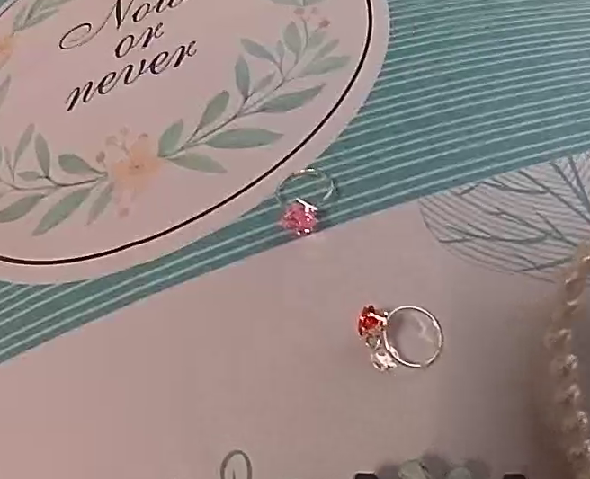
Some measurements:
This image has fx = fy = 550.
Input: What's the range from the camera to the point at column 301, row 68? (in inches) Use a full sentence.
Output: The point at column 301, row 68 appears at a camera distance of 7.4 in.
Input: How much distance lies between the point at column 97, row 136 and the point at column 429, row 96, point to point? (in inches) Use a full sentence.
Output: The 3D distance between the point at column 97, row 136 and the point at column 429, row 96 comes to 4.5 in.
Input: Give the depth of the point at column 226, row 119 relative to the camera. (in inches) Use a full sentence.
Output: The depth of the point at column 226, row 119 is 7.1 in.
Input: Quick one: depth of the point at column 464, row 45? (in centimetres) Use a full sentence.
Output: The camera is separated from the point at column 464, row 45 by 18.9 cm.
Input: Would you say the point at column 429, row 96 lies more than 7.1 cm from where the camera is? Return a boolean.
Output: true
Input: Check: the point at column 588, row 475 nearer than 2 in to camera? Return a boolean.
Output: false
